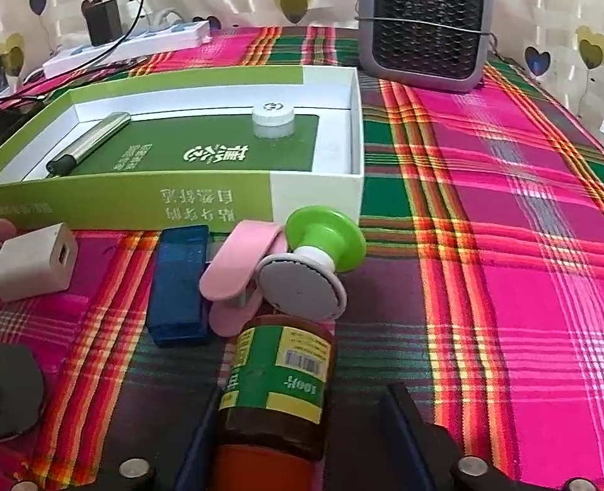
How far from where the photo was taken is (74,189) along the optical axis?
0.544ft

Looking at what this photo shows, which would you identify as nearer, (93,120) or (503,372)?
(503,372)

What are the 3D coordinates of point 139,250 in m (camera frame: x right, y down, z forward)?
(-0.077, 0.001, 0.175)

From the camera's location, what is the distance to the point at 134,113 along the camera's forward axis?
0.943 feet

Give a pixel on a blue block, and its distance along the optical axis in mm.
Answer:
(178,288), 139 mm

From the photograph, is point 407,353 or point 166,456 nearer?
point 166,456

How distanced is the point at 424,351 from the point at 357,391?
0.099ft

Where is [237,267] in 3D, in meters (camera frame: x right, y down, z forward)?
(-0.023, 0.008, 0.136)

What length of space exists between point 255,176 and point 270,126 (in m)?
0.092

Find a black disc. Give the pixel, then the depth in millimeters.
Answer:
[0, 385], 105 millimeters

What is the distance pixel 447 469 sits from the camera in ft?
0.231

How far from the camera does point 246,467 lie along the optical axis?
84 mm

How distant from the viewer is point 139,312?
0.487ft

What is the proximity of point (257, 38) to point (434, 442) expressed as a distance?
1.699 feet

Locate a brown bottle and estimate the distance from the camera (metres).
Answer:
(275, 396), 0.094 metres

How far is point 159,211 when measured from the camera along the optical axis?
173 mm

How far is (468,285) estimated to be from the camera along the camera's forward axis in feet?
0.512

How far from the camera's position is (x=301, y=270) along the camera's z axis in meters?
0.126

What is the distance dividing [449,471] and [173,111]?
298mm

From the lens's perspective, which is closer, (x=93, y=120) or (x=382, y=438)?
(x=382, y=438)

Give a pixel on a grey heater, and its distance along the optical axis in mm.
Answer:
(421, 22), 278 mm
